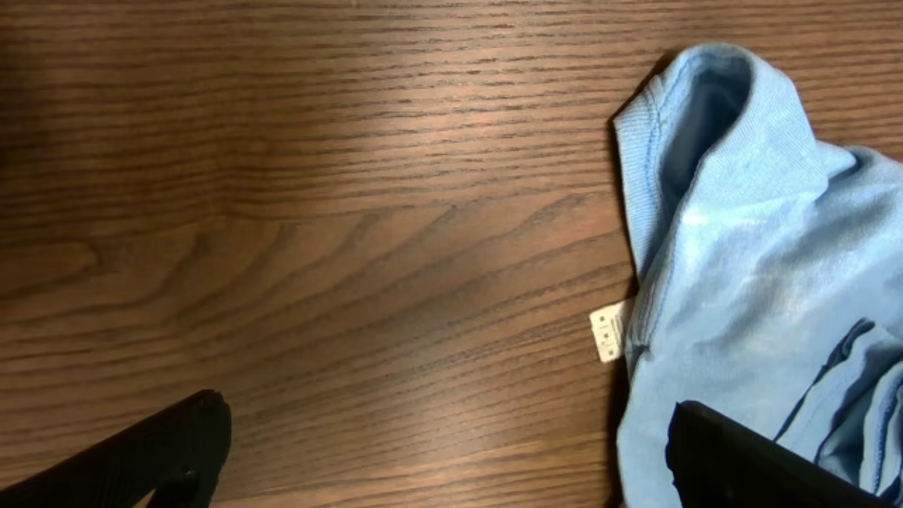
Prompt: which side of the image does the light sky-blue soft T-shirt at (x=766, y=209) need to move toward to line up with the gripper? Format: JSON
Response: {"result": "left"}

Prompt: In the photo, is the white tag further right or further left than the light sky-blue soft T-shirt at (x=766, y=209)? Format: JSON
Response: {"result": "left"}

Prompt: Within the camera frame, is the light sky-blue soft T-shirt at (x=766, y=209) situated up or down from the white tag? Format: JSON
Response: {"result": "up"}

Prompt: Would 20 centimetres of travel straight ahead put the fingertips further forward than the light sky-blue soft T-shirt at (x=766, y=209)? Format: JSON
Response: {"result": true}

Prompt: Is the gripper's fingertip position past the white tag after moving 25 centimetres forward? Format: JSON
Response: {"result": true}

